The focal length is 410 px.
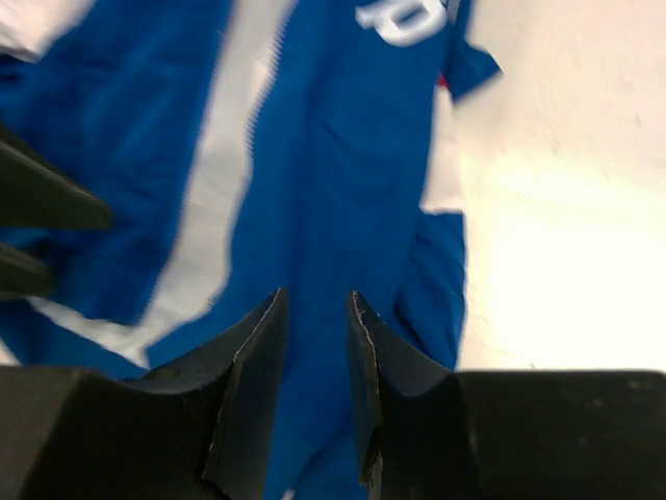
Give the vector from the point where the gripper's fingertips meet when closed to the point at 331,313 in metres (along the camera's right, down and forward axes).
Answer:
(0.005, 0.014, 0.071)

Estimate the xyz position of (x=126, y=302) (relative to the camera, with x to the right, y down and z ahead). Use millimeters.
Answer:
(-152, 34, 297)

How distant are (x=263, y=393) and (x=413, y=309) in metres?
0.122

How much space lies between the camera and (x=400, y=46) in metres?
0.238

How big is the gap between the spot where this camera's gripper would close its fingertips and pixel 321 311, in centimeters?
7.3

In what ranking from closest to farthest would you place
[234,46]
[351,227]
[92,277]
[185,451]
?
[185,451]
[351,227]
[92,277]
[234,46]

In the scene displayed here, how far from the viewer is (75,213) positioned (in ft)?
0.714

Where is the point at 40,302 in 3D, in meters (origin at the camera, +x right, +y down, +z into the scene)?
(-0.218, 0.034, 0.299)

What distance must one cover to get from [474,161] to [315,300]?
0.462ft

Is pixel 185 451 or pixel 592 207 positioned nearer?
pixel 185 451

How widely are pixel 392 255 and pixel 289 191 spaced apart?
6.8 cm

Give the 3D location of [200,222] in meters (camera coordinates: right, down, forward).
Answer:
(-0.104, -0.026, 0.317)

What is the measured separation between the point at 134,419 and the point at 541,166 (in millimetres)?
270

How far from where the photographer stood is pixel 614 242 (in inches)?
9.11

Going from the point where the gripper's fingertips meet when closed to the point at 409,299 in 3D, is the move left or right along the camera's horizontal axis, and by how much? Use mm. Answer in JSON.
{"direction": "right", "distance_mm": 46}

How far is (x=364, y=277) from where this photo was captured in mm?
218

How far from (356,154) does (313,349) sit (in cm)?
11.0

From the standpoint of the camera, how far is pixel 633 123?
0.245m

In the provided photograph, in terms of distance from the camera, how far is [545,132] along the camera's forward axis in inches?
10.17

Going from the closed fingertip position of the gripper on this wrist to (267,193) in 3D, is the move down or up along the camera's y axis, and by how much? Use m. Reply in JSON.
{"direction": "up", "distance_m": 0.053}

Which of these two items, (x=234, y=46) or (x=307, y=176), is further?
(x=234, y=46)

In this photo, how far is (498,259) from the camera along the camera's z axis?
0.810 ft

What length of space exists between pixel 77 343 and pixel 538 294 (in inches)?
12.46

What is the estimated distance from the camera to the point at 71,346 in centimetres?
29.6

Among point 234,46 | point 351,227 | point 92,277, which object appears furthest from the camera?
point 234,46

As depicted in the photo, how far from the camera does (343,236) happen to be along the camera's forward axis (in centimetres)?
22.4

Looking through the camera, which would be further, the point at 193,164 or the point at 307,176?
the point at 193,164
